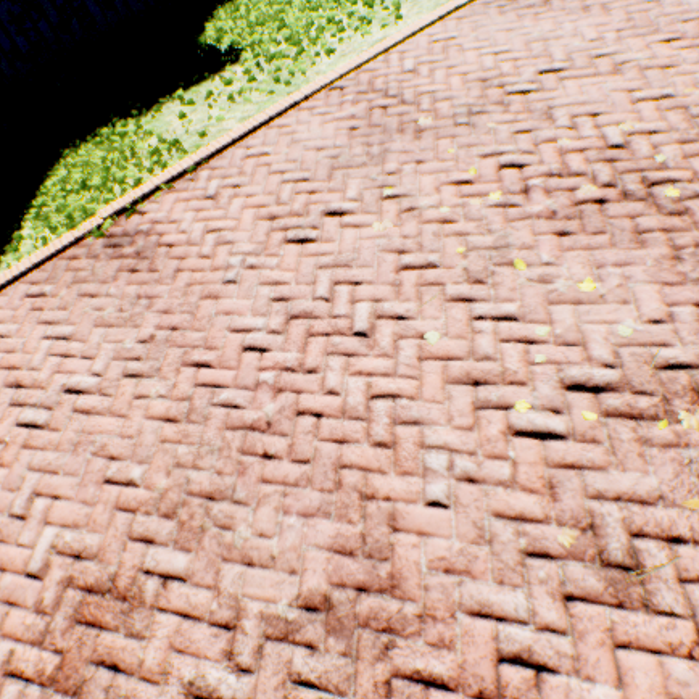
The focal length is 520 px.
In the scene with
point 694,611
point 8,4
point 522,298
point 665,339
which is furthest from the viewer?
point 8,4

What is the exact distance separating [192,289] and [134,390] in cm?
105

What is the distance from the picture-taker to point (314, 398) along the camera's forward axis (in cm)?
348

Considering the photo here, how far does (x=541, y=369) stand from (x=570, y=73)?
3.48m

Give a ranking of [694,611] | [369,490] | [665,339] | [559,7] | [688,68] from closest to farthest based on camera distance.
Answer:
1. [694,611]
2. [369,490]
3. [665,339]
4. [688,68]
5. [559,7]

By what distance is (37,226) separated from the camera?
540cm

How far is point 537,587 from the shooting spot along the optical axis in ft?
8.54

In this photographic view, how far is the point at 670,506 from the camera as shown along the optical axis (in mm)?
2725

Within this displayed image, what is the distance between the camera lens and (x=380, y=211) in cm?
448

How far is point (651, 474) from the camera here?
9.29 ft

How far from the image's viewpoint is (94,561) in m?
3.06

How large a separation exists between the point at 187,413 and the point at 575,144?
384 centimetres

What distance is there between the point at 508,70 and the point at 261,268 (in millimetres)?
3361

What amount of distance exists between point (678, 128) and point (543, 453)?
10.3ft

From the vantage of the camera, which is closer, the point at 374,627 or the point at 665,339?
the point at 374,627

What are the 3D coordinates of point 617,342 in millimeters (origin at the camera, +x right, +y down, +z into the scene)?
(1617, -45, 3325)

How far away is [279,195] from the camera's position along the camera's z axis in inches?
194

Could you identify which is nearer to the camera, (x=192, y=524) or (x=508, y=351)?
(x=192, y=524)

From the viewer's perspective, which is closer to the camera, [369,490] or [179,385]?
[369,490]

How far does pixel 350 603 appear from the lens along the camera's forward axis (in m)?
2.69

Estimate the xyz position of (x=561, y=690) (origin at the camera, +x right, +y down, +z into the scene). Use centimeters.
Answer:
(91, 149, 235)

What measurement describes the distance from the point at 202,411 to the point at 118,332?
1.27m

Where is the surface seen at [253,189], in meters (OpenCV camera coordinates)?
(-0.97, -1.60, 5.07)
